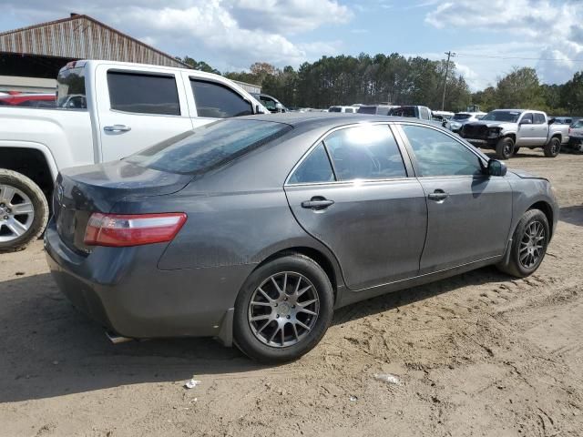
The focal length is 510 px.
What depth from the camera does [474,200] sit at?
4242 mm

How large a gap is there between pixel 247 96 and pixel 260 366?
4.23 m

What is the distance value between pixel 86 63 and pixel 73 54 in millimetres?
22092

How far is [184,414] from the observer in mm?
2768

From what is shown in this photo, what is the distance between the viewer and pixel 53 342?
3500mm

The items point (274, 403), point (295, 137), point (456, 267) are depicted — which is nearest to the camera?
point (274, 403)

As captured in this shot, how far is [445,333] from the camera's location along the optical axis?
3.85m

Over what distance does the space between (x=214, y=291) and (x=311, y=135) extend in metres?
1.27

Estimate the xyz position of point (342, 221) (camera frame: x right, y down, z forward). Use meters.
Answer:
(0.34, 0.02, 3.40)

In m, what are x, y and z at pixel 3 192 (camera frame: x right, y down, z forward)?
(-2.95, -0.27, 5.20)

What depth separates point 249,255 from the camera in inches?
117

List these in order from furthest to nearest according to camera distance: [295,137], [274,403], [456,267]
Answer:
[456,267] → [295,137] → [274,403]

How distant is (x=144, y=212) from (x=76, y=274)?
573mm

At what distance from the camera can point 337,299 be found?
354cm

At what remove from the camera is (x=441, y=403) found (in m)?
2.96

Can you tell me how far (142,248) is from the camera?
2.73 meters

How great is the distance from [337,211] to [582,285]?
311 centimetres

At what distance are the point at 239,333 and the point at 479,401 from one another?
1.48 m

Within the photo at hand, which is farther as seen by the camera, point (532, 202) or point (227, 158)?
point (532, 202)

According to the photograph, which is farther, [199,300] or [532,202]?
[532,202]

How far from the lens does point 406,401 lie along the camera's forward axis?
9.75ft

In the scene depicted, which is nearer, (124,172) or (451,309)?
(124,172)

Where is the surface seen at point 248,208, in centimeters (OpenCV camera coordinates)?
(-26, -6, 302)
